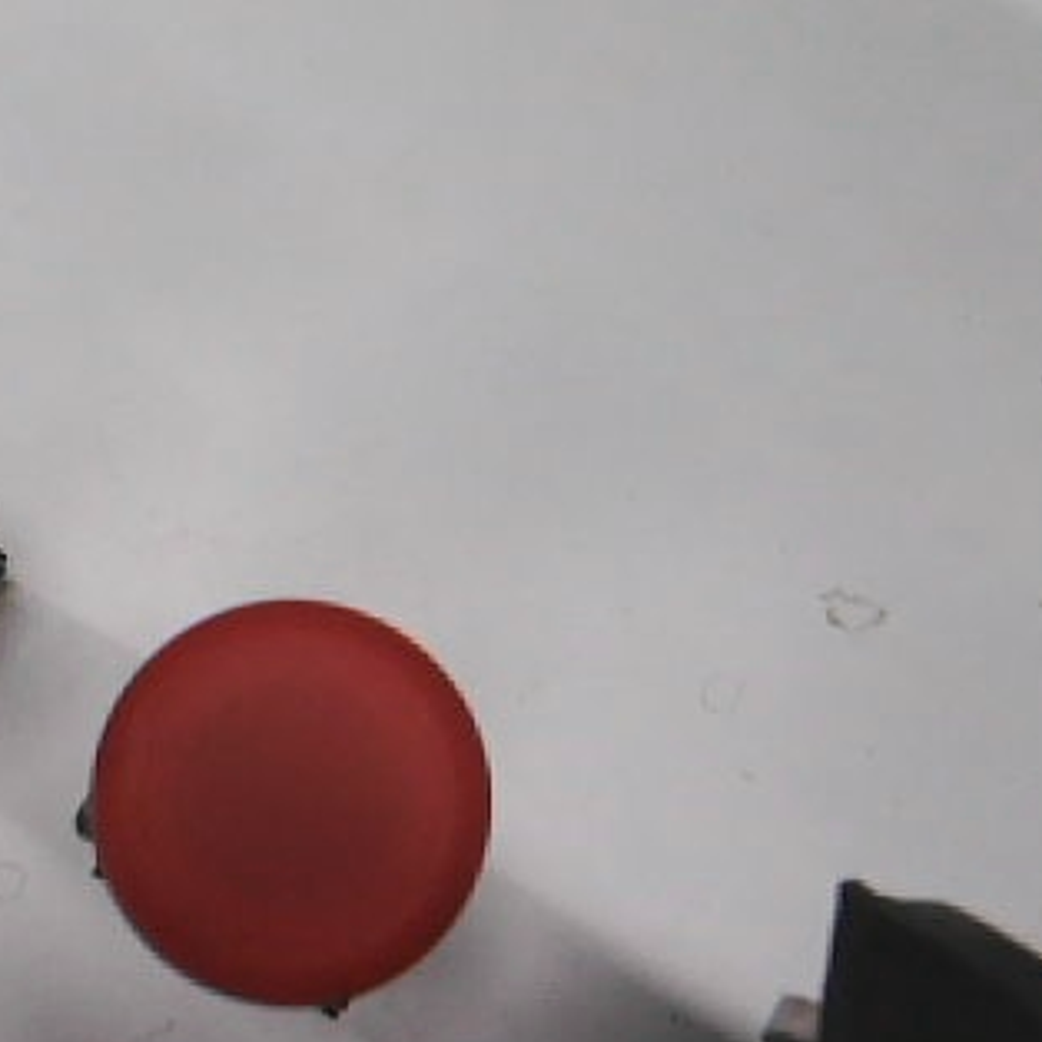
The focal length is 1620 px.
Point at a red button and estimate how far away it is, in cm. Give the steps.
Pixel: (290, 761)
Endpoints: (292, 602), (292, 1003)
Apparent size = 1003 - 602 = 401 px
True size ≈ 3.9 cm
Depth = focal length · true size / apparent size = 1620 · 3.9 / 401 = 15.8 cm
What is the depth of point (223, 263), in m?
0.246
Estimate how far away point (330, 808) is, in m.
0.155
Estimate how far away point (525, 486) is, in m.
0.241
